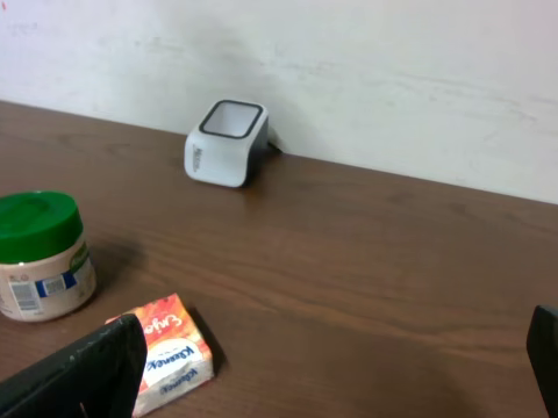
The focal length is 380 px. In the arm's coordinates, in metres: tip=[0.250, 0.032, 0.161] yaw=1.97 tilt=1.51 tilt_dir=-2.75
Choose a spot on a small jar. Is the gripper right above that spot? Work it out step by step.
Small jar: pixel (26, 230)
Spot straight below the gripper: below the picture
Error right in the picture ≈ -0.200 m
Error up in the picture ≈ 0.148 m
Picture right, in the arm's axes = (cos(yaw), sin(yaw)) = (cos(1.97), sin(1.97)) = (-0.389, 0.921)
Picture up, in the arm's axes = (-sin(yaw), cos(yaw)) = (-0.921, -0.389)
Move = error right · picture right + error up · picture up = -0.200 · (-0.389, 0.921) + 0.148 · (-0.921, -0.389) = (-0.059, -0.242) m
Target = tip + move = (0.250, 0.032) + (-0.059, -0.242) = (0.191, -0.210) m
Distance to move = √((-0.059)² + (-0.242)²) = 0.249 m
Lined up (within 0.02 m)? 0.249 ≥ 0.02, so no
